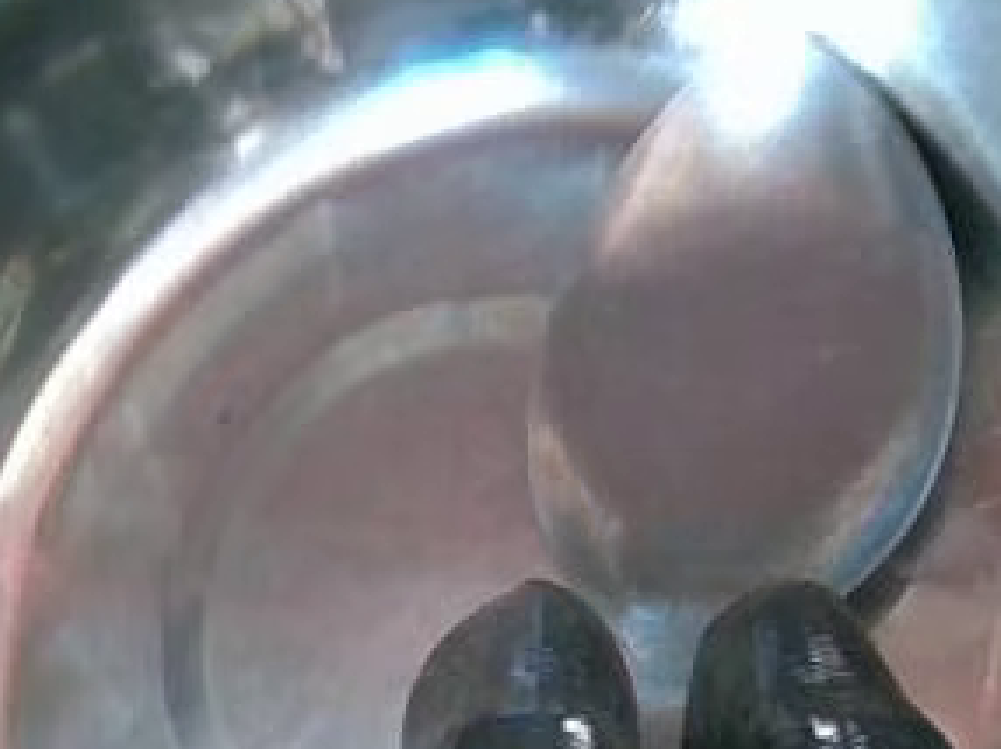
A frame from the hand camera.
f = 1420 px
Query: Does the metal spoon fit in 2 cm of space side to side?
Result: No.
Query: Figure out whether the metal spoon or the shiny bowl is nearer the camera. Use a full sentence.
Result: Looking at the shiny bowl and the metal spoon, what sits nearer the lens is the metal spoon.
